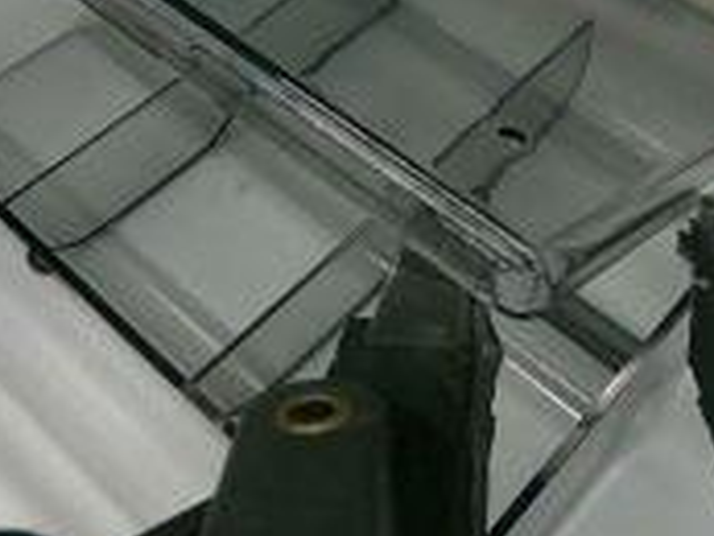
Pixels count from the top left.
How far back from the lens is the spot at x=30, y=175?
about 0.229 m
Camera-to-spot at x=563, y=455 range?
about 0.126 m
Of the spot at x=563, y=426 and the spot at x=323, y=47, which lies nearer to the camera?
the spot at x=563, y=426
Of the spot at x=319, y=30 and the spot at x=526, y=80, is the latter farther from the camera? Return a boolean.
false
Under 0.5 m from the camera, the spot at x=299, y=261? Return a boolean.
true
